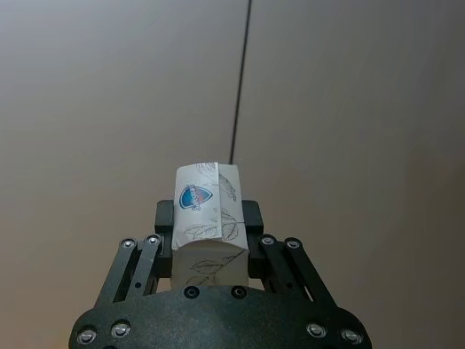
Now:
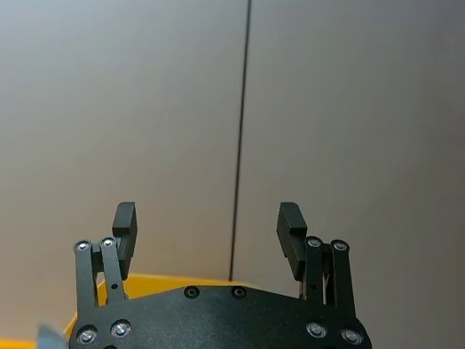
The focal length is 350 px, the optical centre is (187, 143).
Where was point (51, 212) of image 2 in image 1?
[32, 256]
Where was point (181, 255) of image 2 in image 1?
hidden
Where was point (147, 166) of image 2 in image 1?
[133, 214]
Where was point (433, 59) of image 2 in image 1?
[414, 124]
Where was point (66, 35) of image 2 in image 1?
[62, 80]
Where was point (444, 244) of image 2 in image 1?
[424, 308]
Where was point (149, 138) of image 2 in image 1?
[137, 186]
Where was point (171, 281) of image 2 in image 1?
hidden
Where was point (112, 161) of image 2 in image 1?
[98, 207]
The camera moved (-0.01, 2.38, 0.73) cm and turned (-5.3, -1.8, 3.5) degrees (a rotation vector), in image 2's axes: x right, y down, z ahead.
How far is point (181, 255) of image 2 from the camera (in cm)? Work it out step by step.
In image 1: hidden, so can't triangulate
Depth ≈ 46.1 cm
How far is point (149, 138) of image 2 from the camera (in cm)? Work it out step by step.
In image 1: (137, 186)
Lens distortion: small
Without the rotation = (137, 186) rotated by (5.3, 1.8, -3.5) degrees = (150, 156)
Disparity in y = 156 - 138 = 18 px
Pixels from centre = 156 - 143 = 13 px
Depth = (focal length · move down - pixels from centre · move ahead) / disparity = (350 · 2.38 - 13 · 0.73) / 18 = (833 - 9.49) / 18 = 823.51 / 18 = 45.8 cm
